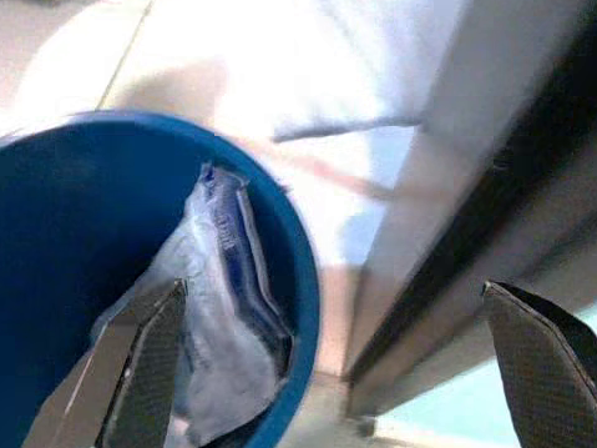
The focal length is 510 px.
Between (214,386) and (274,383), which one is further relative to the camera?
(214,386)

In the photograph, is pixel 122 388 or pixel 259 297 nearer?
pixel 122 388

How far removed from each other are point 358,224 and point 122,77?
0.438 meters

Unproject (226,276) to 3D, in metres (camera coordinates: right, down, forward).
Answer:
(-0.053, 0.038, 0.368)

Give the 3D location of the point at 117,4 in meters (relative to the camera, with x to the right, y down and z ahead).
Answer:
(-0.306, -0.371, 0.859)

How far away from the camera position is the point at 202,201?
0.401m

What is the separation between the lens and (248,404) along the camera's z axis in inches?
16.64

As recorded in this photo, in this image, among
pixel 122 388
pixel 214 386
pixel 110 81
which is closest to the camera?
pixel 122 388

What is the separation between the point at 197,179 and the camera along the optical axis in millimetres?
419

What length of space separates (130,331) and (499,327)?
7.5cm

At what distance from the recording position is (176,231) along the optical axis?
1.480 ft

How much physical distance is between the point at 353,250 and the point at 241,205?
0.305 meters

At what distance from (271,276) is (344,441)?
0.283m

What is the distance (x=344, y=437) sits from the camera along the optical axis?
54.6 cm

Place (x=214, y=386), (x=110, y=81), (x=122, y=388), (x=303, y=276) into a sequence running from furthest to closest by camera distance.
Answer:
(x=110, y=81) → (x=214, y=386) → (x=303, y=276) → (x=122, y=388)

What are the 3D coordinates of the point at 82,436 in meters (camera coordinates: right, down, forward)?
(-0.029, 0.029, 0.068)

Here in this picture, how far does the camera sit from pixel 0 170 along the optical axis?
0.369m

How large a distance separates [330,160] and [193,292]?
33.5cm

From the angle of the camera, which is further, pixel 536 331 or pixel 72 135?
pixel 72 135

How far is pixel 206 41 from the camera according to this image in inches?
32.30

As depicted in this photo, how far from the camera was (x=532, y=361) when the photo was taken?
0.306ft

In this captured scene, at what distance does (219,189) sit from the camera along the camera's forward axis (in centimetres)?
37.7

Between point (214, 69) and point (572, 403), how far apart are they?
0.786 meters
